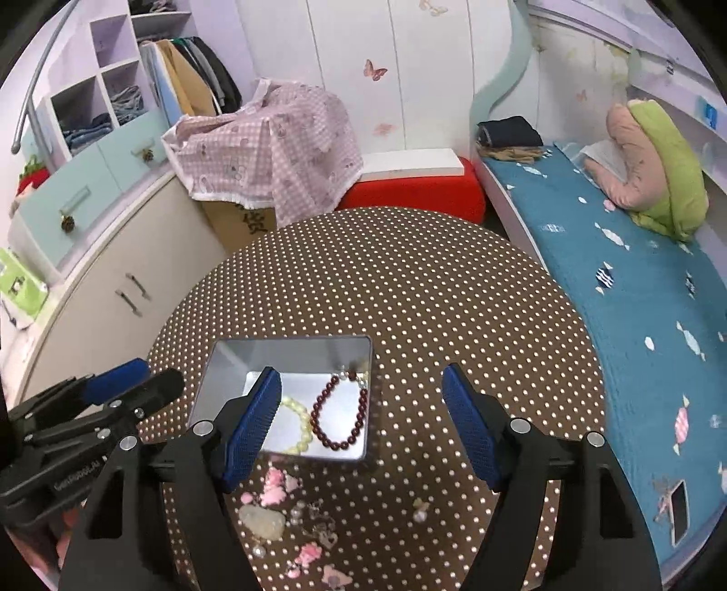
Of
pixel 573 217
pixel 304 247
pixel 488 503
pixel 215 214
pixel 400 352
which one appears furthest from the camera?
pixel 215 214

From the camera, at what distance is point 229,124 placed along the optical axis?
819 mm

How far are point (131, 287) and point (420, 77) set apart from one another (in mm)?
1607

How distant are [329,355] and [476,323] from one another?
0.515 ft

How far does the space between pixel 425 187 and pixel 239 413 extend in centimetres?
136.4

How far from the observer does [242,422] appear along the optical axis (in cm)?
7.8

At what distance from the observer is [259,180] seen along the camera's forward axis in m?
0.846

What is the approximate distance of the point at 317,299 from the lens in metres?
0.341

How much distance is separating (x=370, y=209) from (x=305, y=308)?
21.7cm

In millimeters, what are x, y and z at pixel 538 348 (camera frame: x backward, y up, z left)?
(-243, -48, -185)

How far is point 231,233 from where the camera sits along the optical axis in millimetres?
1115

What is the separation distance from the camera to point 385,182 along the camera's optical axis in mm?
1281

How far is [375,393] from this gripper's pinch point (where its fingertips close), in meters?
0.128

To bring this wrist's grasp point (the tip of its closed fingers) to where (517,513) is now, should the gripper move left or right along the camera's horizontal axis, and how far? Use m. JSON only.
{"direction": "right", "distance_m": 0.034}

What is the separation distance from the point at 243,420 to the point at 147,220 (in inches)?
39.78

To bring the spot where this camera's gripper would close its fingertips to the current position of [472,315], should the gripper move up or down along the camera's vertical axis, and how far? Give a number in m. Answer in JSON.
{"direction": "up", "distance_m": 0.023}

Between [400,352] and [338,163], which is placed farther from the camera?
[338,163]

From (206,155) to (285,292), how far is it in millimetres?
819

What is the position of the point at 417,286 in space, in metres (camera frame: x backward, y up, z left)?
(-0.326, 0.019, -0.070)

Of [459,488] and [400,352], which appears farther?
[400,352]

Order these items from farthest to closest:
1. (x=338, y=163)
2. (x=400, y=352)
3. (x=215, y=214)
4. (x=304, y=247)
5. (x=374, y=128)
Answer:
1. (x=374, y=128)
2. (x=338, y=163)
3. (x=215, y=214)
4. (x=304, y=247)
5. (x=400, y=352)

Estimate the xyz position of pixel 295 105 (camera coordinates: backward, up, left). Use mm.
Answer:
(-855, 744, 238)

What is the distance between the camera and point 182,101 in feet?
2.559

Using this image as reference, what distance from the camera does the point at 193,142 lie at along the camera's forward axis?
2.594 feet

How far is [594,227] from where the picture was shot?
749mm

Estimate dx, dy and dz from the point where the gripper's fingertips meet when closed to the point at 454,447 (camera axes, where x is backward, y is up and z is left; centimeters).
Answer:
(-7.4, -8.5, -7.9)

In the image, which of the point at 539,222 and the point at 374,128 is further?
the point at 374,128
